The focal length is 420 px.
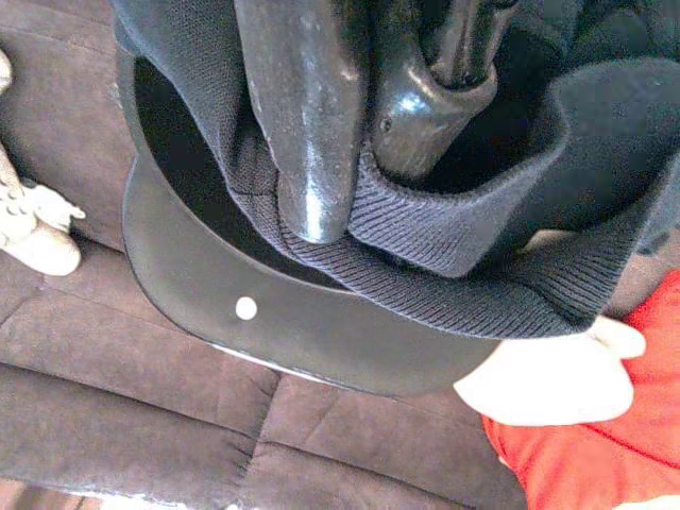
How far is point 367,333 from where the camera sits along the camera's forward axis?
1.280 ft

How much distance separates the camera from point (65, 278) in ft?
2.68

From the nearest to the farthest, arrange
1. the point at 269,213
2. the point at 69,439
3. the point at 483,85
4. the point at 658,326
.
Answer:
the point at 483,85 < the point at 269,213 < the point at 658,326 < the point at 69,439

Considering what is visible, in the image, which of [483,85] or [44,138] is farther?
[44,138]

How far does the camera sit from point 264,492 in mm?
848

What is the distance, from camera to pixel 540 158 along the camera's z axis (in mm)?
71

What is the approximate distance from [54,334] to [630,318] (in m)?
1.02

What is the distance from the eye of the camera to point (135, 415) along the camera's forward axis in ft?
2.76

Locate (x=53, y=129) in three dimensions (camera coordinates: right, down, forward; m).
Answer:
(-0.418, -0.191, 0.619)

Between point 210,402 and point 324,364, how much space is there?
563 mm

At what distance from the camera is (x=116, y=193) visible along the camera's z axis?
2.268 feet

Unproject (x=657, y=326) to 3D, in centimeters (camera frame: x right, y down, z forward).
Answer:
(48.1, 10.2, 62.8)

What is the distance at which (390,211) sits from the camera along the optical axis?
70 millimetres

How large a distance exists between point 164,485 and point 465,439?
636 millimetres

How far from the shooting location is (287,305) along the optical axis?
394 millimetres

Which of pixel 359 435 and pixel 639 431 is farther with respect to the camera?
pixel 359 435

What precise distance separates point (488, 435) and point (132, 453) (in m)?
0.74

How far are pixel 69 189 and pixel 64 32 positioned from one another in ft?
0.85

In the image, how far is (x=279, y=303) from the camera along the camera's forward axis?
15.52 inches

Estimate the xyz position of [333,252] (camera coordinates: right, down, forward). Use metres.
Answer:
(-0.001, -0.002, 0.090)

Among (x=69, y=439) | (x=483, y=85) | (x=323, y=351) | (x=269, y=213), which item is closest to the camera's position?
(x=483, y=85)

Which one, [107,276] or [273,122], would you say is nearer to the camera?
[273,122]

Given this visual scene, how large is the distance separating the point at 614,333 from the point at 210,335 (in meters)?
0.58
